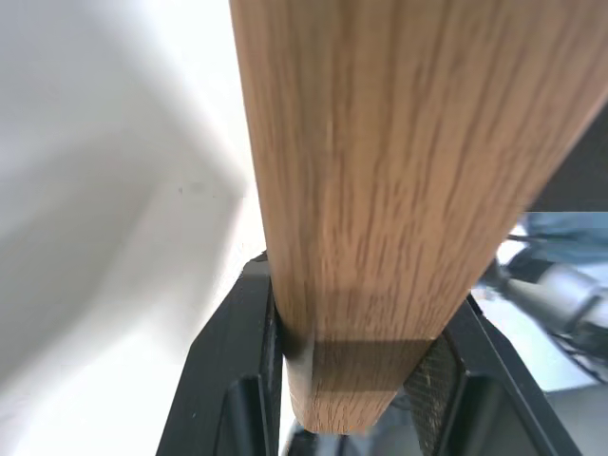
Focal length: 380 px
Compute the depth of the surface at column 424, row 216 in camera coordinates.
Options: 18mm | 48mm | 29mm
48mm
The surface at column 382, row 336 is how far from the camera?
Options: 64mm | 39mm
64mm
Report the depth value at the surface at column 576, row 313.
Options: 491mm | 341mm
341mm
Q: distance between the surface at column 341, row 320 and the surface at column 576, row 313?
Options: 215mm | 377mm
377mm
